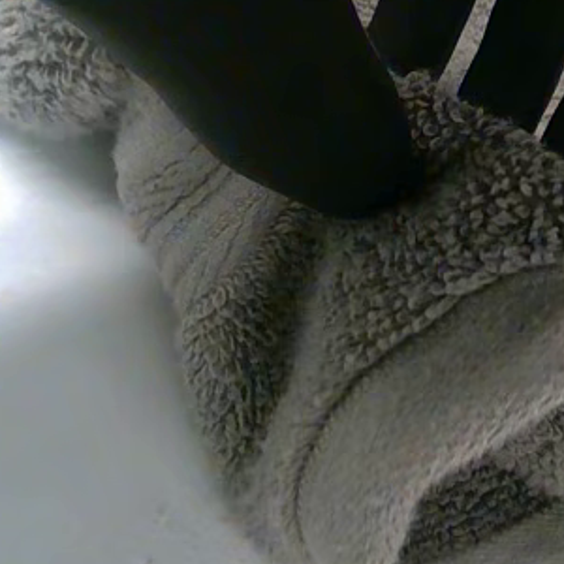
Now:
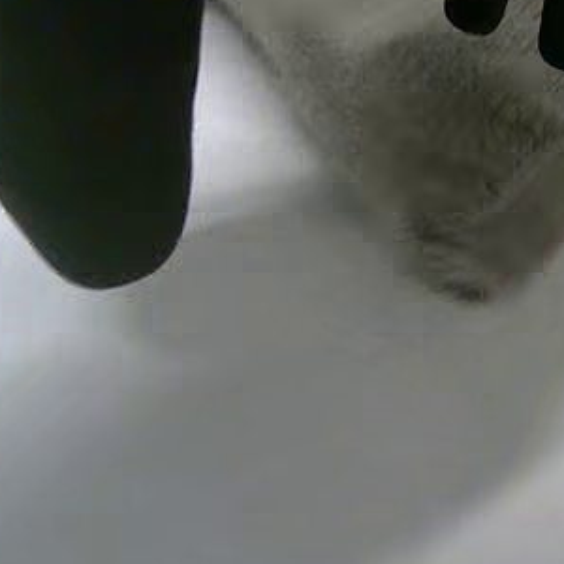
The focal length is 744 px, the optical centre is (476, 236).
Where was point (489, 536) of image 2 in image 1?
out of view
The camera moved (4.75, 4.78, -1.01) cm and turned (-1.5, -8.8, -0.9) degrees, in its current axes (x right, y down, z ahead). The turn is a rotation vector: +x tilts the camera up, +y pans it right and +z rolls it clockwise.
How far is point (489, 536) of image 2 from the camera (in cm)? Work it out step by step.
Match in image 1: out of view, so can't triangulate
Depth ≈ 15.8 cm
